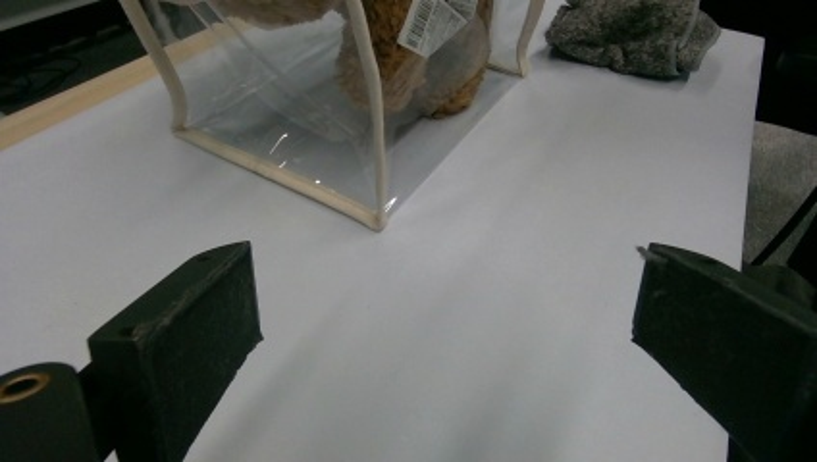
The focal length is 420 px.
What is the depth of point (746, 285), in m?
0.07
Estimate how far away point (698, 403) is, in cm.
8.0
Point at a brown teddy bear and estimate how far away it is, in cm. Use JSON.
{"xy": [386, 58], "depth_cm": 27.1}
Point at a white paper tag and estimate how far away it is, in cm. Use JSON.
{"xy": [430, 22], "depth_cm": 26.7}
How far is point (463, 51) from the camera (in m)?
0.33
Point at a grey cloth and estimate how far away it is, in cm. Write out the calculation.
Pixel: (629, 31)
Edges: (546, 40), (715, 40)
Span in pixels = 715 - 546 = 169 px
Real span ≈ 15.6 cm
Depth = focal length * real span / span in pixels = 420 * 15.6 / 169 = 38.8 cm
